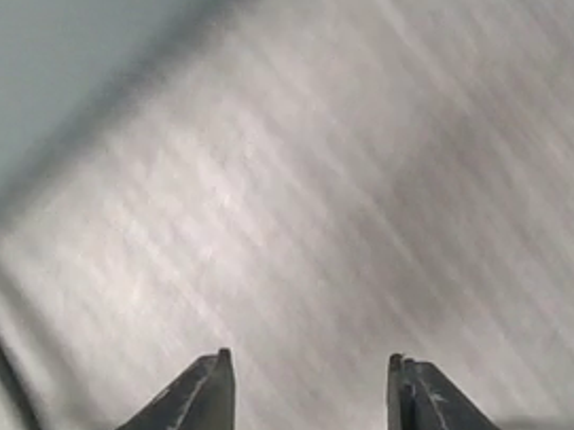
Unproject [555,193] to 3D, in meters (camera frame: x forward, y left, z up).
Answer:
(0.213, -0.070, 0.005)

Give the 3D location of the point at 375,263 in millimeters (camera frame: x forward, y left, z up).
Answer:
(221, -24, -13)

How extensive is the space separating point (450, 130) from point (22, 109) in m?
0.11

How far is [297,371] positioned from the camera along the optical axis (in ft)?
0.75

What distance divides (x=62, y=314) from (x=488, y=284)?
4.62 inches

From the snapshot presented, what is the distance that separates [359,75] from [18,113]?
91 millimetres

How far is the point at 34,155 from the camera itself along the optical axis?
0.23 m

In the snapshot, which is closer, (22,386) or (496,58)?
(496,58)

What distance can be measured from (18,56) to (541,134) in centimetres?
13.8

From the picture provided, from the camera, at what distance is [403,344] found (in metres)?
0.22

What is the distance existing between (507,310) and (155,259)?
0.10 metres

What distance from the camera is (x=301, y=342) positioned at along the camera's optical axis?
226 millimetres

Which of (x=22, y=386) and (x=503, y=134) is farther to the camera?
(x=22, y=386)

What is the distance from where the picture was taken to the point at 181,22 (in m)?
0.22

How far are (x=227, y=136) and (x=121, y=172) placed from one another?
0.03m

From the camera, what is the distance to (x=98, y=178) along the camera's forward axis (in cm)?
22.7

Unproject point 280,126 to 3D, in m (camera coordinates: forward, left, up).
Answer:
(0.219, 0.001, 0.023)

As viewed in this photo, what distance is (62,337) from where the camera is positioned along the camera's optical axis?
23.4 cm

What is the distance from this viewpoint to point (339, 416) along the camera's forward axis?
0.23 metres

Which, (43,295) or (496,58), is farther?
(43,295)

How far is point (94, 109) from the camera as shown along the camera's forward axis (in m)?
0.22
